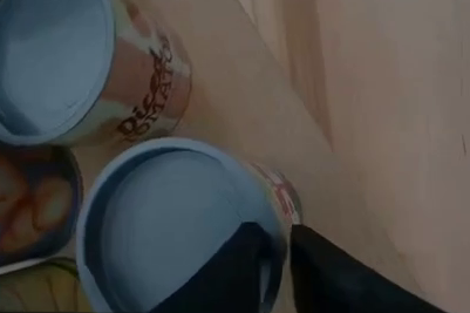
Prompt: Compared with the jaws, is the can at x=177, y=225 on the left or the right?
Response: left

